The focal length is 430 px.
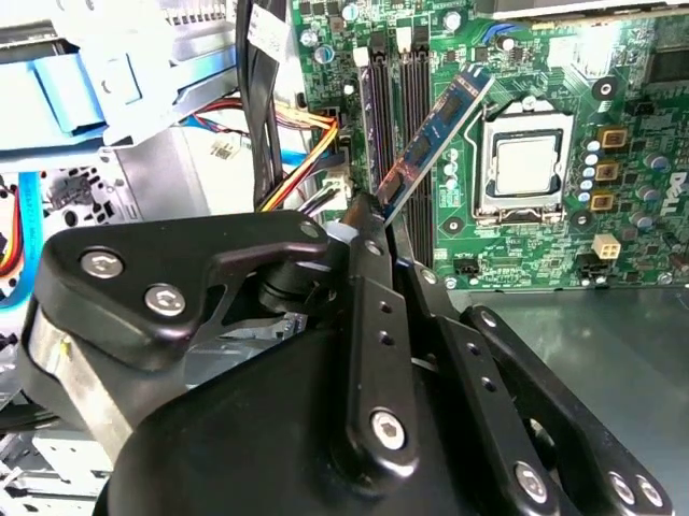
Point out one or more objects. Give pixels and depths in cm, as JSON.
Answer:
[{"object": "motherboard", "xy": [635, 194], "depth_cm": 24.1}]

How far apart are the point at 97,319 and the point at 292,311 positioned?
0.053 metres

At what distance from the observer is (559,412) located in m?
0.096

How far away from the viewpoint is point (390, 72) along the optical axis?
218mm

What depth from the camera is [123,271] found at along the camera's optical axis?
75 millimetres

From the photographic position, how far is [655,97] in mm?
214

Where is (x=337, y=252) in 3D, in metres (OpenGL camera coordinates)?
(-0.002, 0.001, -0.123)

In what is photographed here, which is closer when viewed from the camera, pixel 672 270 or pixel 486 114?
pixel 486 114

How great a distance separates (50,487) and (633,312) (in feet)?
1.107

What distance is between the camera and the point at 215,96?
174 millimetres

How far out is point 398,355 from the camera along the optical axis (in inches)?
3.28

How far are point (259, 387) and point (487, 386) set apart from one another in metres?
0.047

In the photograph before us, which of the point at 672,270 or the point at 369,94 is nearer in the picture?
the point at 369,94

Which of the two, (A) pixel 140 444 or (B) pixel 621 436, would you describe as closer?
(A) pixel 140 444

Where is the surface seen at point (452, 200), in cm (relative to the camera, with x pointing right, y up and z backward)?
(6.6, 3.3, -25.7)

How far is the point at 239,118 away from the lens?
203mm

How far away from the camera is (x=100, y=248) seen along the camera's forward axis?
0.252 feet

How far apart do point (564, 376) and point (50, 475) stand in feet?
0.859
